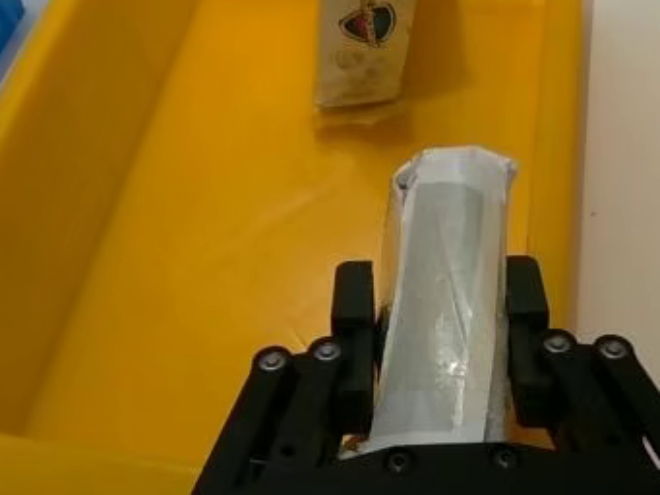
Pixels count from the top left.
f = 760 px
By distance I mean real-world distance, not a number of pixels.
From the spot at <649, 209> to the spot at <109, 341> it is 7.8 inches.
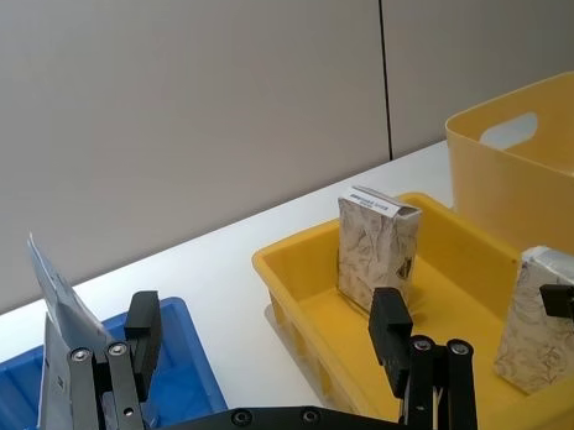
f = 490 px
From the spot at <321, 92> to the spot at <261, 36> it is 4.4 inches.
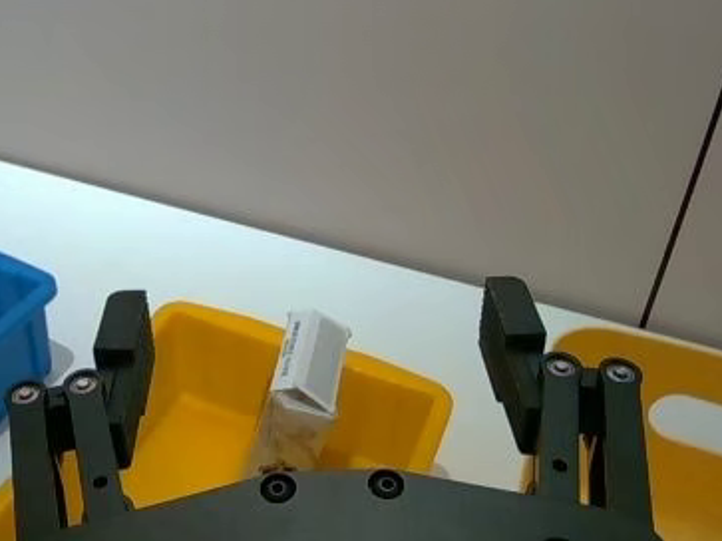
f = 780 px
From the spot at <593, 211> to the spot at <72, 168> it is 17.5 inches.
